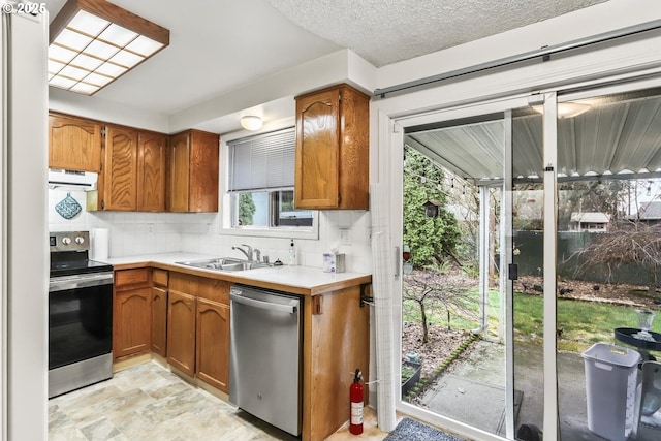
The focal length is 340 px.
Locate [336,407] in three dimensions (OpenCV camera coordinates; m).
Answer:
(0.04, 1.19, 2.20)

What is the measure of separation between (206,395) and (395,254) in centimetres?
183

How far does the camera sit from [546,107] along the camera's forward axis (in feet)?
6.27

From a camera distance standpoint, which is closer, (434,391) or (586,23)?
(586,23)

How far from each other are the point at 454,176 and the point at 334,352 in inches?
55.1

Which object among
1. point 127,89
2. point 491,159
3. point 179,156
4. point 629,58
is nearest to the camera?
point 629,58

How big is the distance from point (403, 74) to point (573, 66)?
3.28ft

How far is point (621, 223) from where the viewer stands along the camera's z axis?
5.71ft

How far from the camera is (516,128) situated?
204cm

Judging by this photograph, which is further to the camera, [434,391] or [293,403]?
[434,391]

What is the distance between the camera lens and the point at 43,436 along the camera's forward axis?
0.51m

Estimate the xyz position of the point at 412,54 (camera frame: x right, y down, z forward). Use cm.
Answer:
(55, -111, 230)

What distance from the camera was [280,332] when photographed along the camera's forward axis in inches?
83.1

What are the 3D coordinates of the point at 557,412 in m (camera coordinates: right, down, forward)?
(1.24, 1.05, 1.88)

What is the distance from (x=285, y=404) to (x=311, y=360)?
0.34 meters

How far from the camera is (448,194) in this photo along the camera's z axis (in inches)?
91.7

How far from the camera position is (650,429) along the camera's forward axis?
1.68 metres

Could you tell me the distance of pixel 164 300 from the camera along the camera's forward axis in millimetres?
3062

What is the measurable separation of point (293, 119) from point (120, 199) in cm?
193

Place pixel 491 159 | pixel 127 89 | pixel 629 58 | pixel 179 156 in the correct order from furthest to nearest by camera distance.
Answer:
pixel 179 156 → pixel 127 89 → pixel 491 159 → pixel 629 58

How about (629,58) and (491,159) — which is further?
(491,159)

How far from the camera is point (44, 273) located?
0.51m

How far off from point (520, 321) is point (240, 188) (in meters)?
2.78
